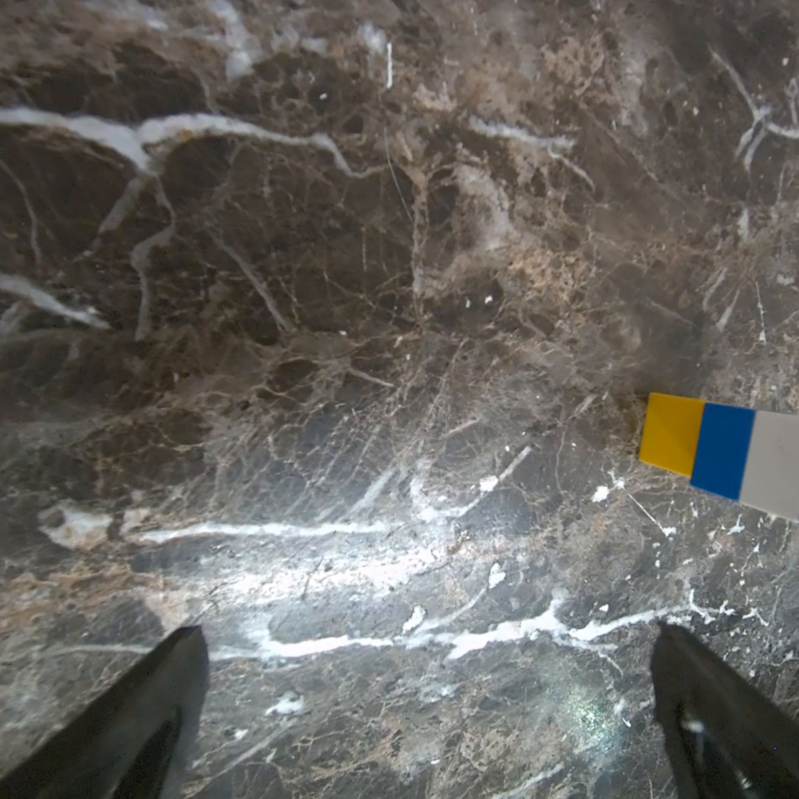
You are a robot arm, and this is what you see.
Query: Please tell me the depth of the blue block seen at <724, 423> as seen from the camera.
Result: About 169 mm.
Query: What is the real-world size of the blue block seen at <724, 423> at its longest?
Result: About 31 mm.
